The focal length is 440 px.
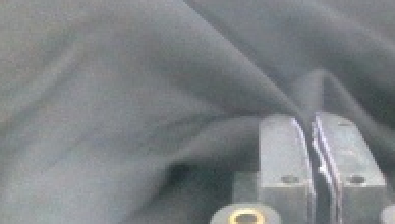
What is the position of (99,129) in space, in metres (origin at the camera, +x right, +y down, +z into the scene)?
(-0.031, 0.006, 0.148)

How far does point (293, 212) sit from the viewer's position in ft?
0.245

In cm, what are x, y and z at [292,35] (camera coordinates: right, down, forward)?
(3.5, -2.8, 16.0)

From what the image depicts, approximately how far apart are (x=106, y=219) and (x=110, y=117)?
0.037 m

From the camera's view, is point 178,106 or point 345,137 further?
point 178,106

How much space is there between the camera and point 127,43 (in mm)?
159

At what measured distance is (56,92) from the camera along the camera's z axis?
159mm

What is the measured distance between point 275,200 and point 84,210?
0.070m

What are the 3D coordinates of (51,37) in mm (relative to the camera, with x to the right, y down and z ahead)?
(-51, -27, 168)

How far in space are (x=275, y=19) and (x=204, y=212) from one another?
0.081m

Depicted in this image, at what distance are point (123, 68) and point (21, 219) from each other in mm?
57

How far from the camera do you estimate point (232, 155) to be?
0.127m

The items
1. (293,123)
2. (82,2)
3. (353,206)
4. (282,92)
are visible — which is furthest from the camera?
(82,2)

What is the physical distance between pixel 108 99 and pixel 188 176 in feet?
0.135

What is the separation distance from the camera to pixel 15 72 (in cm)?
16.3

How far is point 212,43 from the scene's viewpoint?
14.7cm

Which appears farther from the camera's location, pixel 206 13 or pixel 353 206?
pixel 206 13

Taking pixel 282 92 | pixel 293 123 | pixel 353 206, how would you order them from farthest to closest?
pixel 282 92 → pixel 293 123 → pixel 353 206

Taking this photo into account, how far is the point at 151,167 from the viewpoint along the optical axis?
0.133 metres

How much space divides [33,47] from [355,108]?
11.4 cm

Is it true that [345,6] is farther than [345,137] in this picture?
Yes

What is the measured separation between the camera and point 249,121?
13.2cm

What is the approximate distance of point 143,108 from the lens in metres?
0.148
